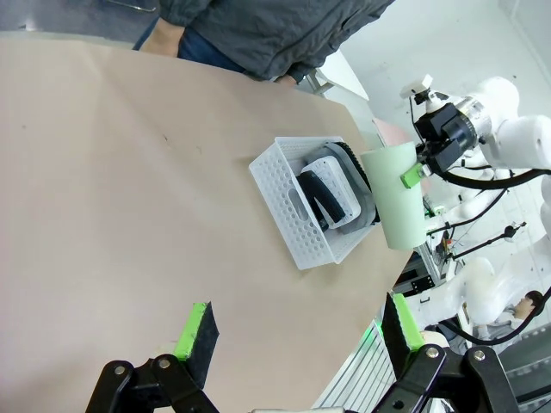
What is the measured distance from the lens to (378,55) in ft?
8.438

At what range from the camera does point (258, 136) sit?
0.572 meters

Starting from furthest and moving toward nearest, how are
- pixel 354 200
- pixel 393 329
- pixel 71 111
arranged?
pixel 354 200 > pixel 71 111 > pixel 393 329

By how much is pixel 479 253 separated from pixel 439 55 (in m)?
1.958

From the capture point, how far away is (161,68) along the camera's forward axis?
442mm

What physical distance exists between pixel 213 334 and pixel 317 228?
34.0 cm

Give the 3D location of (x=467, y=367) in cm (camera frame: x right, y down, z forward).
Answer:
(6.3, 5.1, 7.9)

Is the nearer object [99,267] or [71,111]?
[99,267]

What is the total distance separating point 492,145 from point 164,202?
0.559 m

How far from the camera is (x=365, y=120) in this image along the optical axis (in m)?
1.870

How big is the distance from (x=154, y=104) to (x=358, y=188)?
415 millimetres

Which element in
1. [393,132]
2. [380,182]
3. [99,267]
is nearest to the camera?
[99,267]

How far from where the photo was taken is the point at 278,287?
44.8cm

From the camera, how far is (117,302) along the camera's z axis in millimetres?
268

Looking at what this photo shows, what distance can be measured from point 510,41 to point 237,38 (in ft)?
8.781

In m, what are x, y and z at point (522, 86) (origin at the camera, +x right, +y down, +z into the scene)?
(2.127, -1.075, 1.922)

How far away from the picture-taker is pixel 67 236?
0.829ft

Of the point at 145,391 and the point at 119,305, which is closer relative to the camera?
the point at 145,391

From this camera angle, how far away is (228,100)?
1.798ft

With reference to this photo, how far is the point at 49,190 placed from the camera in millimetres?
252

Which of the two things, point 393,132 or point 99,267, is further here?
point 393,132

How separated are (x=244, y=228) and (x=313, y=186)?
0.195m

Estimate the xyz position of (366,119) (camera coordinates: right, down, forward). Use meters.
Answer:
(0.590, -0.597, 1.908)
